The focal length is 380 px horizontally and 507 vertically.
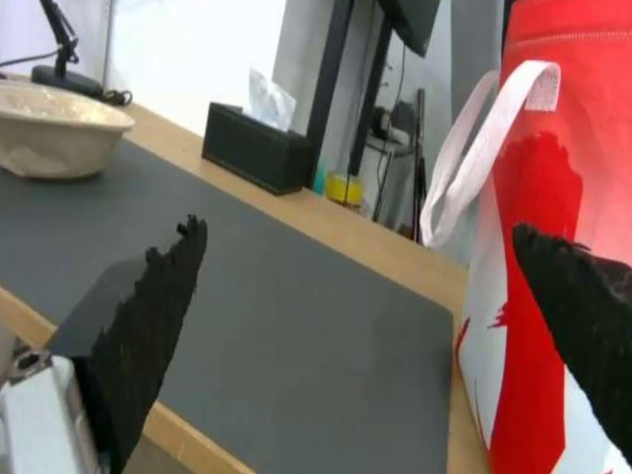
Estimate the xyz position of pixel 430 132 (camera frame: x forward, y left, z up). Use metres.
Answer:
(2.789, -0.874, 0.597)

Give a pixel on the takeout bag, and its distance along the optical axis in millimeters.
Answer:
[617, 158], 198 millimeters

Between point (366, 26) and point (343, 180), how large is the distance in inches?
16.33

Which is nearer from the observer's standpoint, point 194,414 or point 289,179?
point 194,414

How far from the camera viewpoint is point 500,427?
0.287 metres

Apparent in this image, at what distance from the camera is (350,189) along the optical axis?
131.2 cm

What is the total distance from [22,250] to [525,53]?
47.2 centimetres

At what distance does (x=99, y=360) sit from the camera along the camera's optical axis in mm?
78

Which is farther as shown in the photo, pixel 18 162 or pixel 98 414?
pixel 18 162

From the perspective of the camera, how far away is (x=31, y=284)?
0.358 meters

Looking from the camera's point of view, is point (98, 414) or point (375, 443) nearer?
point (98, 414)

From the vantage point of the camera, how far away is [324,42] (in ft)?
3.656

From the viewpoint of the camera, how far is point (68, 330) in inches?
3.21

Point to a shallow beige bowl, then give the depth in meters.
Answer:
[37, 129], 0.477 meters

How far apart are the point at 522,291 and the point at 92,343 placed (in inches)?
10.43

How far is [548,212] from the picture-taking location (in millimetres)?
230

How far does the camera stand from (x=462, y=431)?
0.388 meters

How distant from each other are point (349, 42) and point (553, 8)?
40.80 inches

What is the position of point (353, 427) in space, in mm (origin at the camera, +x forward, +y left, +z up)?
(354, -36, -136)
